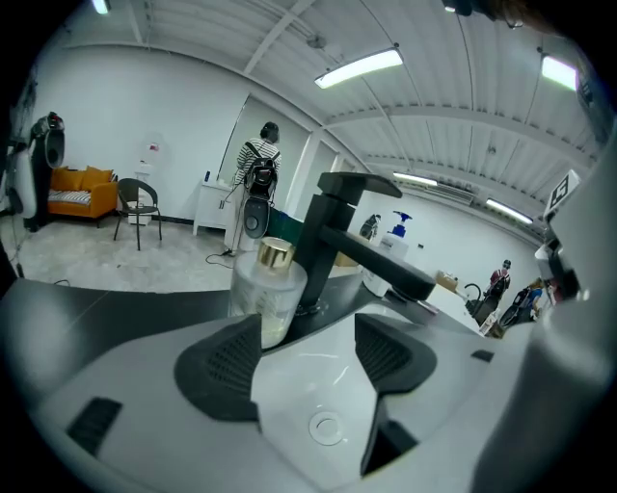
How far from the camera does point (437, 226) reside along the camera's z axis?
3372 millimetres

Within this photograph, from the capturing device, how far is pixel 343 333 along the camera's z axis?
0.190 m

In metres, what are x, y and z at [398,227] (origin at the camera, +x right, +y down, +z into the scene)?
(0.208, -0.045, 0.308)

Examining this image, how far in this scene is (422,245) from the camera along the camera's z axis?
366.7 centimetres

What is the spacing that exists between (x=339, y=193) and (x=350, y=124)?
11.115 feet

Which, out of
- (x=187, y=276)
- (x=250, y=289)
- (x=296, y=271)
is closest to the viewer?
(x=250, y=289)

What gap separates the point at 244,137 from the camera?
2.005 metres

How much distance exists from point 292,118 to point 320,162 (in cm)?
116.8

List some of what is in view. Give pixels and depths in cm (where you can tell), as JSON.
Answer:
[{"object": "small clear glass bottle", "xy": [268, 294]}, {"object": "faucet spout", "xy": [386, 271], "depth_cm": 9.6}]

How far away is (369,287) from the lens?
323mm

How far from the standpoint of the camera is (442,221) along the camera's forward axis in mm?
3248

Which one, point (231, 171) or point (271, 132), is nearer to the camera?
point (271, 132)

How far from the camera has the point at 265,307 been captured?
0.334 ft

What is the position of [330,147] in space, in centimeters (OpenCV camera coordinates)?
(49.8, -242.6, 313.7)

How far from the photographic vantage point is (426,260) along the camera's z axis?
3.573m

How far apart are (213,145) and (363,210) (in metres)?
4.574

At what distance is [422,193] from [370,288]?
4687mm

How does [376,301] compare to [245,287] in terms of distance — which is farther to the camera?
[376,301]
